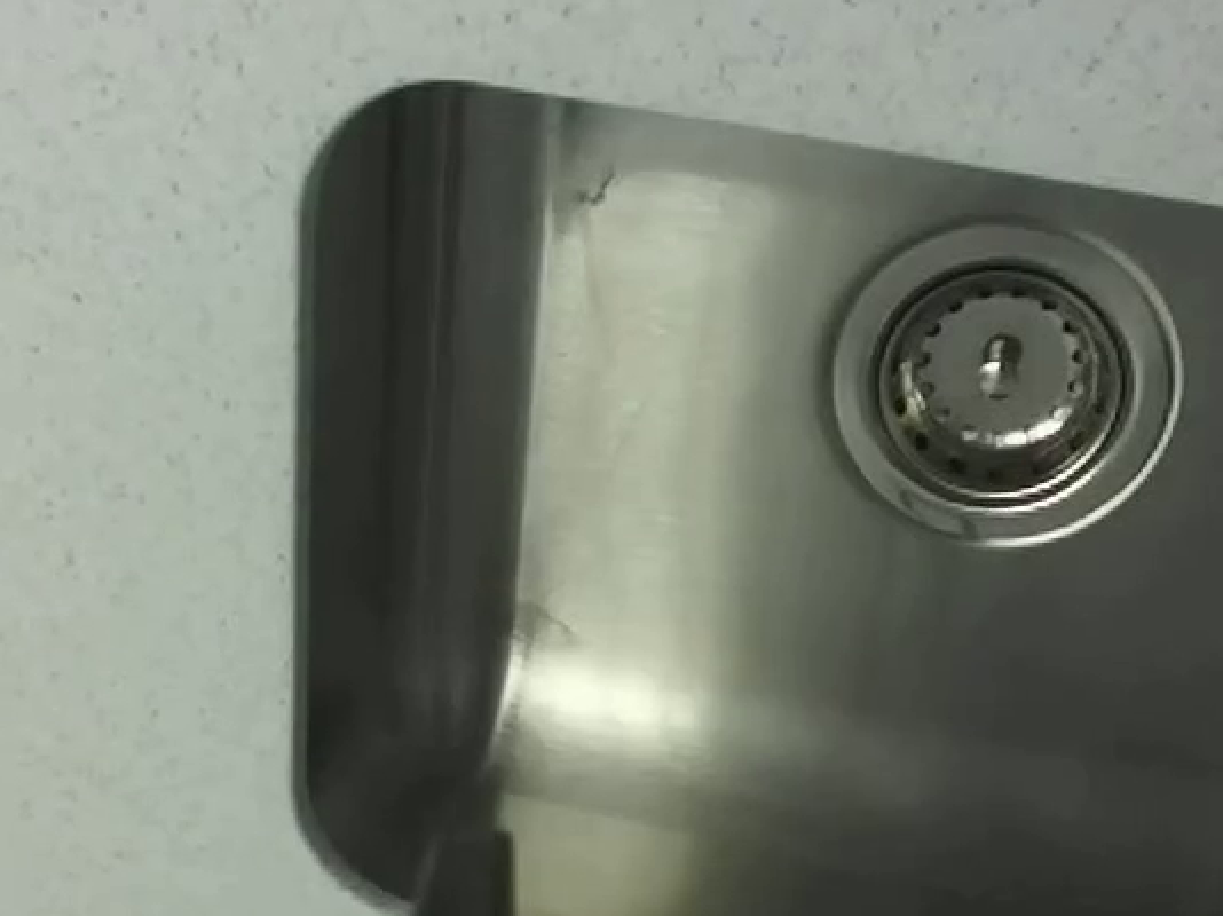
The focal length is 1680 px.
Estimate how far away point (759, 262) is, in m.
0.579
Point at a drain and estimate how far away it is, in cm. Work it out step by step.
Pixel: (1004, 342)
Endpoints: (834, 383), (1173, 383)
Span in the image = 1173 - 834 = 339 px
Real span ≈ 11.4 cm
Distance = focal length * real span / span in the image = 1680 * 11.4 / 339 = 56.5 cm
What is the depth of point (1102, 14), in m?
0.370
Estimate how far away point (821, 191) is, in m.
0.563
